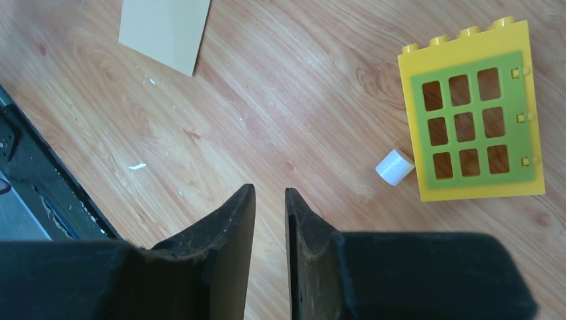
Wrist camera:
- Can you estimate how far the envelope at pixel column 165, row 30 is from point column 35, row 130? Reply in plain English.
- Straight-line distance, point column 35, row 130 to the envelope at pixel column 165, row 30: 31.7 cm.
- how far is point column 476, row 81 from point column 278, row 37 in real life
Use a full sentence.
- The vector from point column 278, row 37 to point column 476, row 81 has a length of 14.8 cm.
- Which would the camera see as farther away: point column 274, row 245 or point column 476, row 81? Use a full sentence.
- For point column 274, row 245 versus point column 476, row 81, the deeper object is point column 274, row 245.
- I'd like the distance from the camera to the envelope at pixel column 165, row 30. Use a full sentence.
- The envelope at pixel column 165, row 30 lies at roughly 28.3 cm from the camera.
